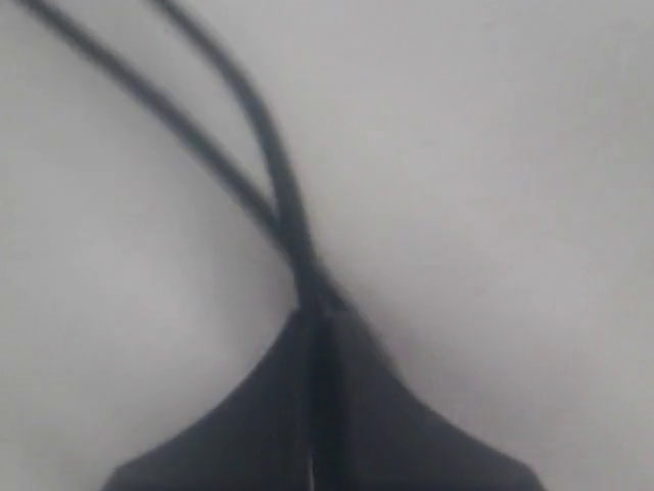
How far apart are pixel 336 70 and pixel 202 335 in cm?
9.0

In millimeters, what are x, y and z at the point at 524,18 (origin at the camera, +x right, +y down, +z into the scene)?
(65, -66, 164)

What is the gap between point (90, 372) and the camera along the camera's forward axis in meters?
0.14

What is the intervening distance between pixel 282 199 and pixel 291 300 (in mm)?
30

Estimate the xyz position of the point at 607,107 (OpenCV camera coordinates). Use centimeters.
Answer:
(8.9, -3.6, 16.0)

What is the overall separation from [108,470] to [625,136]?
0.18 m

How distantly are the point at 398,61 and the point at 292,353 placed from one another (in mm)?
105

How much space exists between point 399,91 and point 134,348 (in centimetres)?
11.0

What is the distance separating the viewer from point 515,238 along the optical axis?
151 mm

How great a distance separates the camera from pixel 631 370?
0.14 m

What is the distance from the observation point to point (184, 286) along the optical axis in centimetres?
14.6

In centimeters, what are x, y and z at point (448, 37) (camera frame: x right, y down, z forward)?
(3.9, -5.9, 16.2)

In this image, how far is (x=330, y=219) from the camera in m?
0.15

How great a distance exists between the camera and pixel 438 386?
14.4cm

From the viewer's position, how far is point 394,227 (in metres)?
0.15

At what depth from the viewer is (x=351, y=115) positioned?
156mm

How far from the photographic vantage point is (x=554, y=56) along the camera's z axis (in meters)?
0.16

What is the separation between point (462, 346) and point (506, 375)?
0.01 m
